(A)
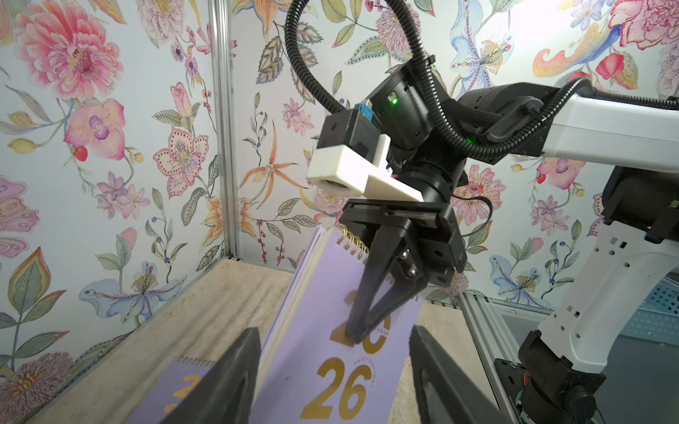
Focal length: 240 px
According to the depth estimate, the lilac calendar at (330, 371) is 16 centimetres from the camera.
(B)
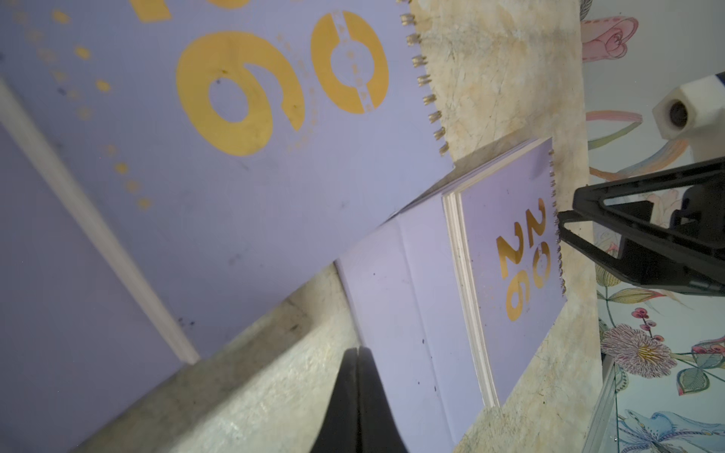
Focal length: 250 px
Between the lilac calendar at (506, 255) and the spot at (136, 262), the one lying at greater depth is the lilac calendar at (506, 255).
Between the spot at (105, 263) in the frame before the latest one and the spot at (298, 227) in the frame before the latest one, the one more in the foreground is the spot at (105, 263) in the frame before the latest one.
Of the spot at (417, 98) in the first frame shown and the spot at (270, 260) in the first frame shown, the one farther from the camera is the spot at (270, 260) in the first frame shown.
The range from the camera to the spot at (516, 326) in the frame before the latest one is 60 centimetres.
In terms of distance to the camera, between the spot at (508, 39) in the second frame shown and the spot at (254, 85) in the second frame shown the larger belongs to the spot at (508, 39) in the second frame shown.
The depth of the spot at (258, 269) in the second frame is 8 centimetres.
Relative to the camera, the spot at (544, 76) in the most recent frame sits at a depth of 23 centimetres.
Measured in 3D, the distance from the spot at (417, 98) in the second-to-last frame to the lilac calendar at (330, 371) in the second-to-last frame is 20 centimetres.
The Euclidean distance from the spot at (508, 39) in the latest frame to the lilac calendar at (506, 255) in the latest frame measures 15 centimetres.
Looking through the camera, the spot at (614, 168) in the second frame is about 36 centimetres away.
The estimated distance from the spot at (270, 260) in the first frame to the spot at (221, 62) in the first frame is 56 centimetres.
